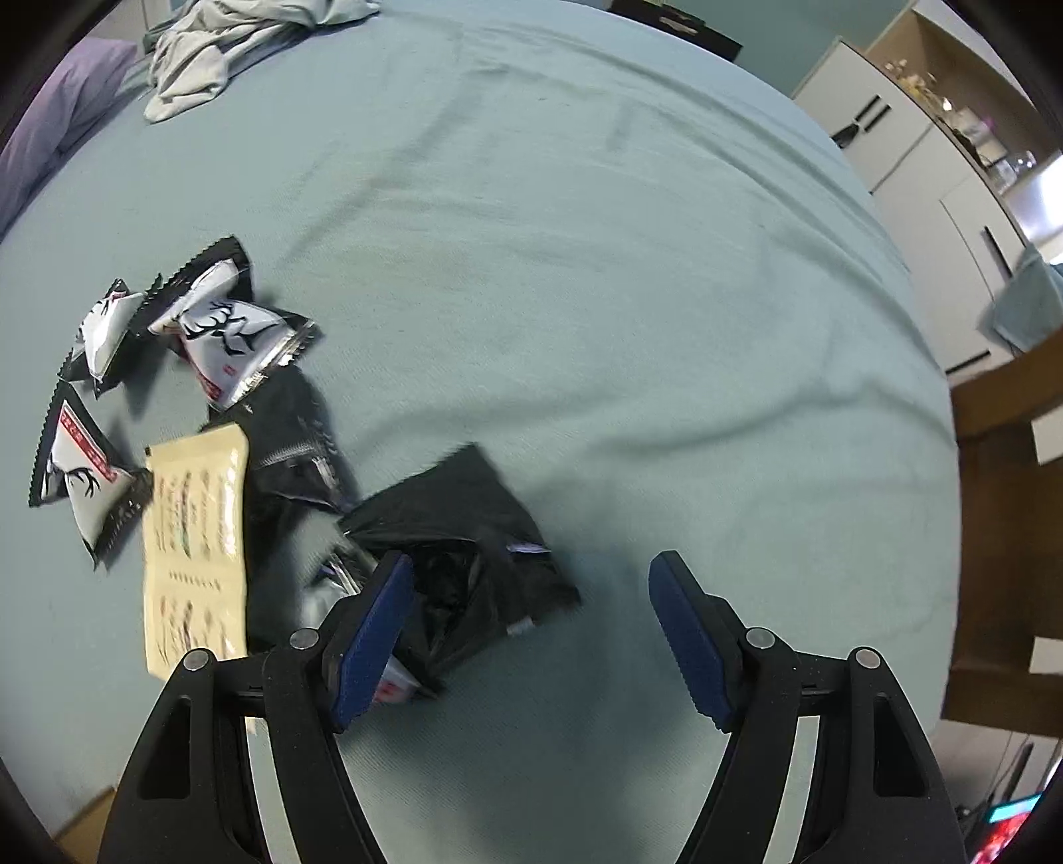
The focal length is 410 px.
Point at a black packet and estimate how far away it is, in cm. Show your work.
Position in the image: (489, 577)
Edges: (412, 476), (499, 637)
Size in the image = √((499 - 412)² + (637 - 476)²) = 183 px
Real size ≈ 4.8 cm
Distance = focal length · real size / size in the image = 410 · 4.8 / 183 = 10.8 cm
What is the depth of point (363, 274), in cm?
11.8
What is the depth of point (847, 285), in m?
0.182
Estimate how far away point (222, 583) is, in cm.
6.5
